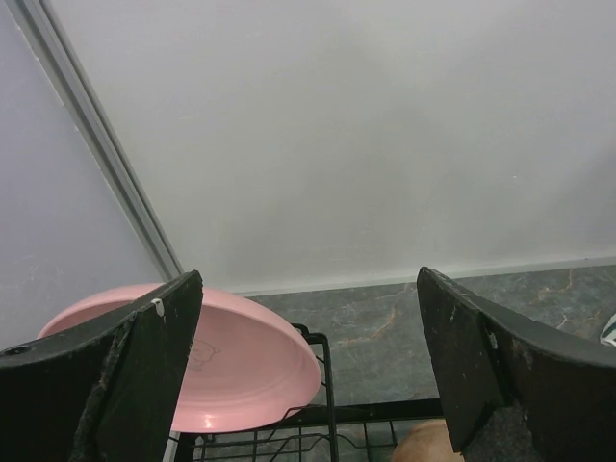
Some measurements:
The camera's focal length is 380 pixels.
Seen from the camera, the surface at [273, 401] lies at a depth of 320 millimetres.
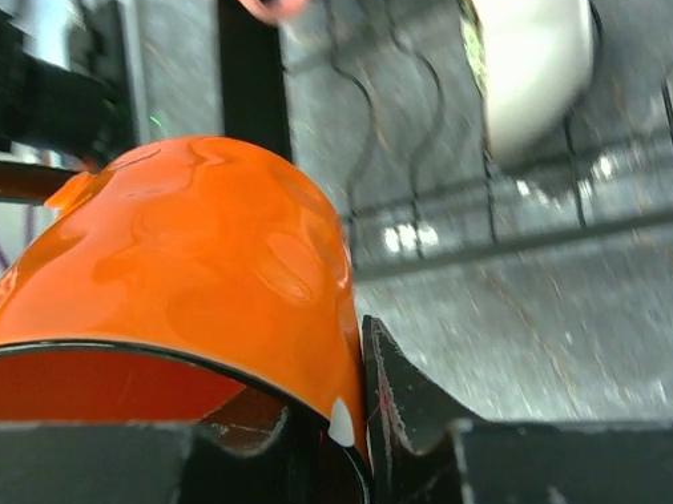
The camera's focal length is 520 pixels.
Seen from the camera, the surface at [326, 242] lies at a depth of 123 millimetres.
